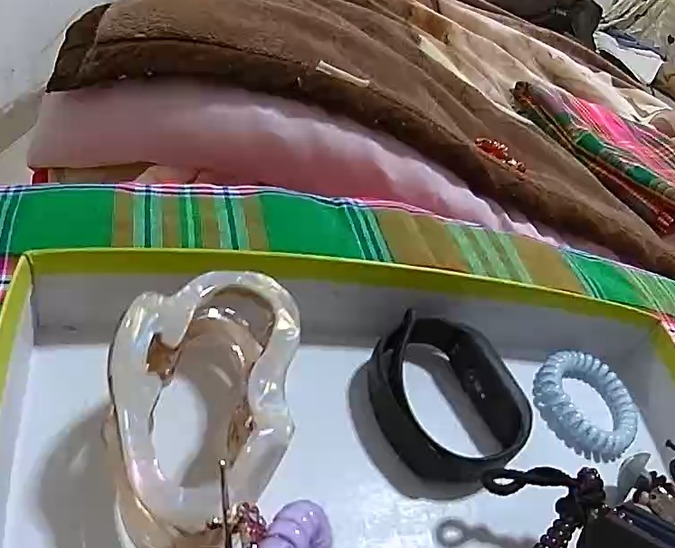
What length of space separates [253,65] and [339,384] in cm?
27.6

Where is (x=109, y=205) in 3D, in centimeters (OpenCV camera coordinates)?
(-9.7, -3.4, 23.0)

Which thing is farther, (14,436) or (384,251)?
(384,251)

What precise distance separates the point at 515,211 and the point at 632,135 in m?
0.54

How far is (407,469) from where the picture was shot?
171 millimetres

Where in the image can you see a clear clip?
[198,405]

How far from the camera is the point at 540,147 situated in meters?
0.57

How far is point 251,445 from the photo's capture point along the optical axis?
0.405 feet

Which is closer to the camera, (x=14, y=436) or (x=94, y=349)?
(x=14, y=436)

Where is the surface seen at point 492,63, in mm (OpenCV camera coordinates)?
(244, -336, 803)

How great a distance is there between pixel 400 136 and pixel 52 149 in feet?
0.90

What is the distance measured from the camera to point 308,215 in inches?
10.21

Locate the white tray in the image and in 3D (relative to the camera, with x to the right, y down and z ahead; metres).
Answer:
(5, 523), at (-0.088, 0.063, 0.118)

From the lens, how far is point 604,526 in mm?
136

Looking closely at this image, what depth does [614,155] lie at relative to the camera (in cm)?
60.5

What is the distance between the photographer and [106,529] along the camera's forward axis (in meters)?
0.13

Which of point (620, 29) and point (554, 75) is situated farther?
point (620, 29)

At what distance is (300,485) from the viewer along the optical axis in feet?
0.51

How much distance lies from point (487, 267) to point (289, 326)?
151 mm
